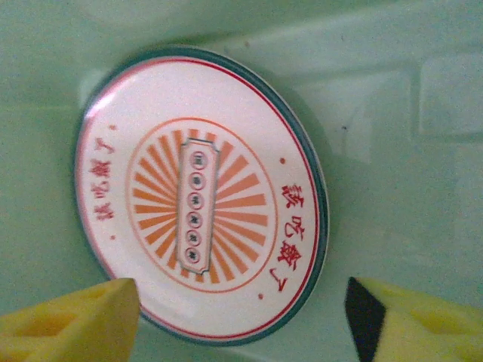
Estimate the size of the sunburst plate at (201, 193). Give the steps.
Real size ≈ 17.1 cm
Opposite edges: (133, 59), (270, 333)
Size in pixels = √((270 − 133)² + (333 − 59)²) = 306 px
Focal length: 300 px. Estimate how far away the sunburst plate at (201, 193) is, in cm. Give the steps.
Distance = focal length × real size / size in pixels = 300 × 17.1 / 306 = 16.8 cm
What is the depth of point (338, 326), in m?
0.161
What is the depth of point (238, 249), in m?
0.162
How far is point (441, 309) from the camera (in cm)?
7.0
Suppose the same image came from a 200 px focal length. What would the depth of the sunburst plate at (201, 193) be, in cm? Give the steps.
Distance = focal length × real size / size in pixels = 200 × 17.1 / 306 = 11.2 cm
